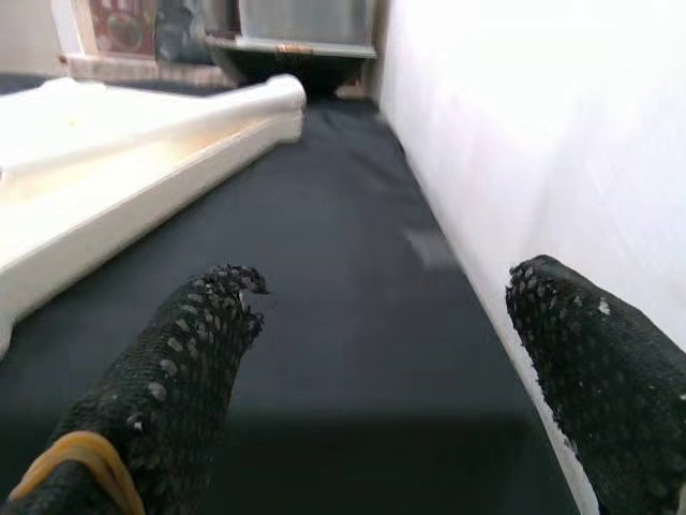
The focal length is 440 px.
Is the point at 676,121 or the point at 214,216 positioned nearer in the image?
the point at 676,121

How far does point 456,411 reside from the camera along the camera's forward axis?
0.218 meters

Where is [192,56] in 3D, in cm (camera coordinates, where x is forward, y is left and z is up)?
(107.5, 37.7, 49.0)

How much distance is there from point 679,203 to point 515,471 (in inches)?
5.77

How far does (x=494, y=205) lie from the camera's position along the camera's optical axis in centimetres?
32.2

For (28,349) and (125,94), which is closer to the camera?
(28,349)

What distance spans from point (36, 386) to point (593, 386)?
0.246 metres

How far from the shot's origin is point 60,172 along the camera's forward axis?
351 mm

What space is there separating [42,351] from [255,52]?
0.751 metres

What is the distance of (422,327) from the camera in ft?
0.889

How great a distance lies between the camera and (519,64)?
29.7cm

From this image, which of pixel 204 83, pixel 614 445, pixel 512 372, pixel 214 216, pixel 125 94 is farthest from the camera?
pixel 204 83

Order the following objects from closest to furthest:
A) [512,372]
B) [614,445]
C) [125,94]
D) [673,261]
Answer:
1. [614,445]
2. [673,261]
3. [512,372]
4. [125,94]

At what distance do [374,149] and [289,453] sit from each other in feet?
1.564

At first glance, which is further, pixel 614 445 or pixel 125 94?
pixel 125 94

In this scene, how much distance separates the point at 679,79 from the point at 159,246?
32.8 cm

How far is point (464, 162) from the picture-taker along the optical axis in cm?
38.4

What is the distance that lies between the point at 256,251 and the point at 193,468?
0.285 m

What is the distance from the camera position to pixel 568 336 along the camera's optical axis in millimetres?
77

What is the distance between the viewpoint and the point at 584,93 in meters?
0.227

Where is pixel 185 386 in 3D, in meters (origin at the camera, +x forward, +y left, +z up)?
(0.065, 0.024, -0.020)

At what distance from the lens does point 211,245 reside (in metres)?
0.346

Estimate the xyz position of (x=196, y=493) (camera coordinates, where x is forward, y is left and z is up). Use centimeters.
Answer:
(6.6, 2.2, -3.7)
